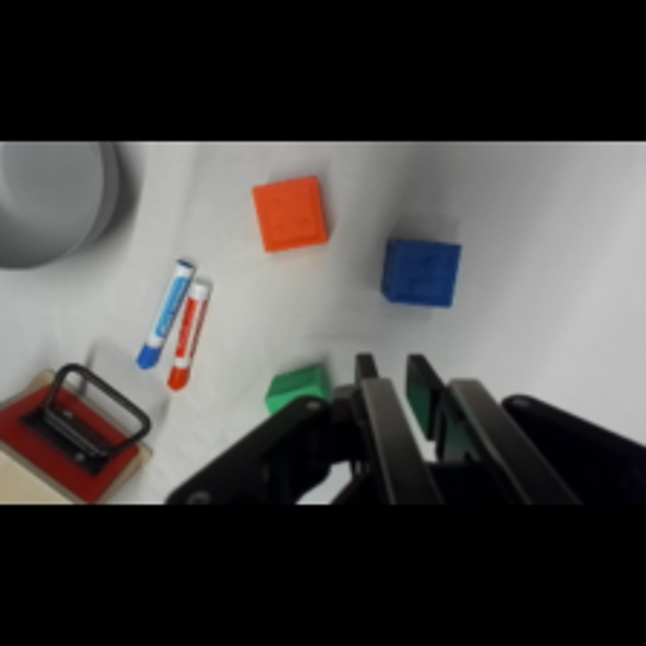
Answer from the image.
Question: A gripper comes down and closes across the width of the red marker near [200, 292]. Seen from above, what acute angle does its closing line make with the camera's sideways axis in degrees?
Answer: 12°.

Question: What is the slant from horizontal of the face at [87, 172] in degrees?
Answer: 0°.

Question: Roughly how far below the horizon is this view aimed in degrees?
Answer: 77°.

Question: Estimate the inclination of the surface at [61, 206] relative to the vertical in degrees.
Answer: 88°.

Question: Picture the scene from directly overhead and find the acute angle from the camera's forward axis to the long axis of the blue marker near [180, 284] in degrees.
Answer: 22°.

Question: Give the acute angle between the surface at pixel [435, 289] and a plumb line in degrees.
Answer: 88°.

